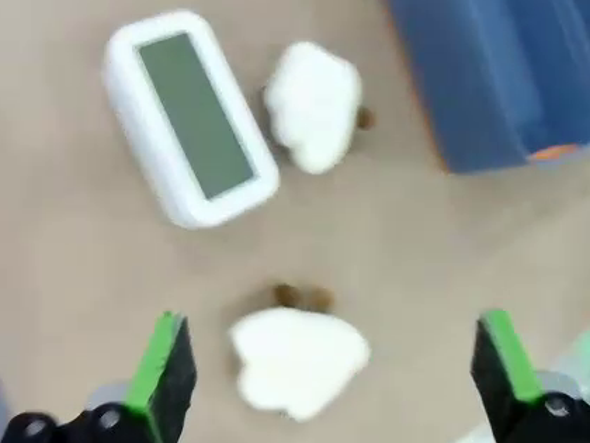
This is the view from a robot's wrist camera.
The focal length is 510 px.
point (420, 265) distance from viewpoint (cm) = 45
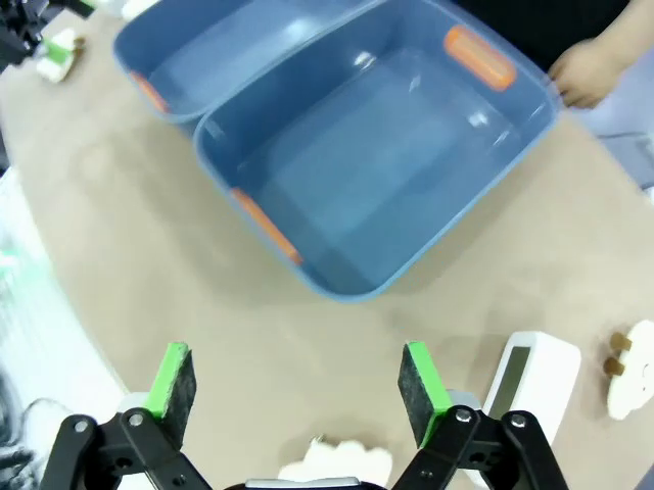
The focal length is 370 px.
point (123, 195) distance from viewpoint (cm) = 39
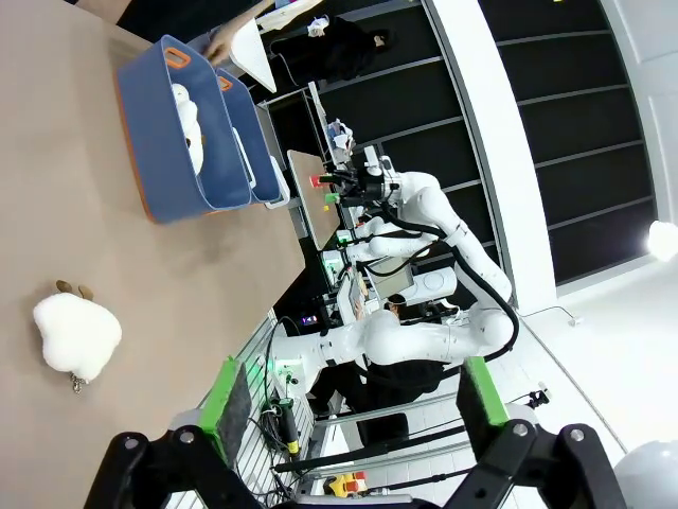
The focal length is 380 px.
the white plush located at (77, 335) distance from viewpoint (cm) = 28
